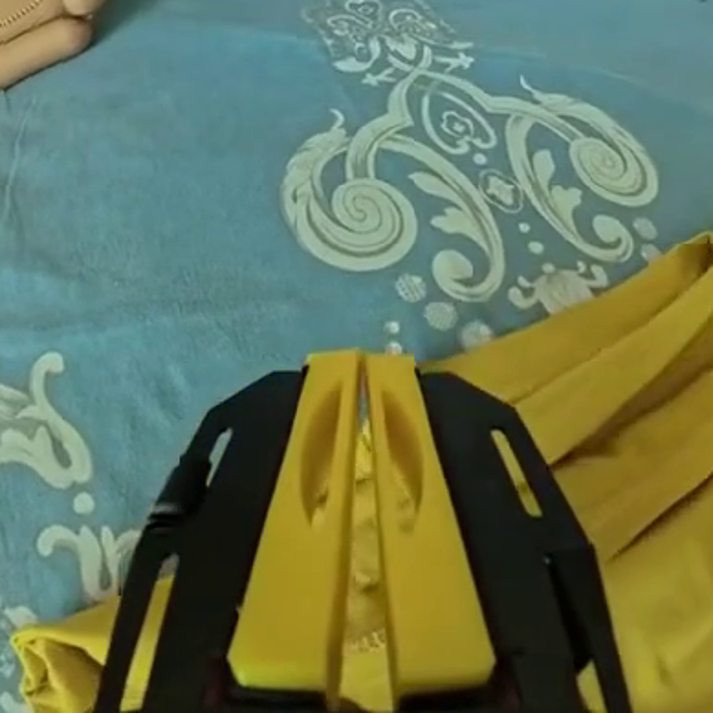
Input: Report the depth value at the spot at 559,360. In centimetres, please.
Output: about 28.8 centimetres
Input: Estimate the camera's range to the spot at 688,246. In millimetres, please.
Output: about 318 millimetres
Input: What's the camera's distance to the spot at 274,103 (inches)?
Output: about 14.2 inches
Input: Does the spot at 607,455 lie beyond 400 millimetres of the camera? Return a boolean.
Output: false
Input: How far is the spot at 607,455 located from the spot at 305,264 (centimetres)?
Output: about 21.4 centimetres
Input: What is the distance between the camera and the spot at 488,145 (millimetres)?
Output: about 355 millimetres
